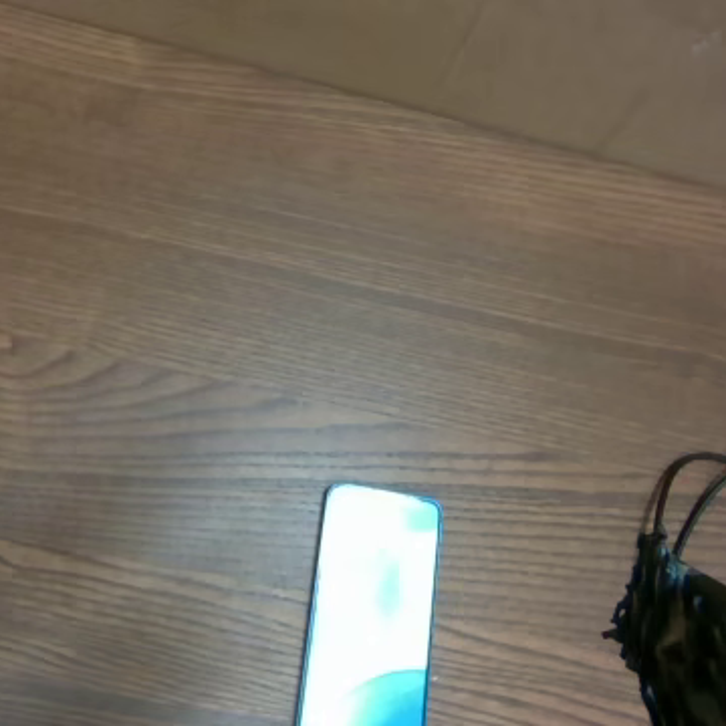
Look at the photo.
### Which way to the phone @ column 366, row 664 from the tool tip, left or right?
Right, that's it.

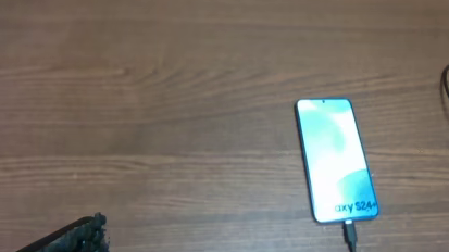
### Which way to the phone @ column 340, row 183 from the tool tip, left or right?
Right, that's it.

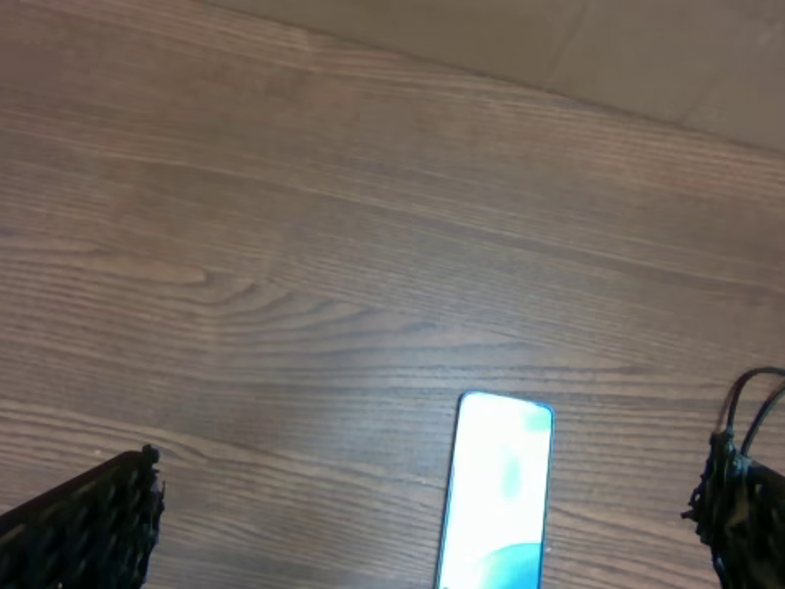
### Which way to the phone @ column 494, row 529 from the tool tip, left or right?
Right, that's it.

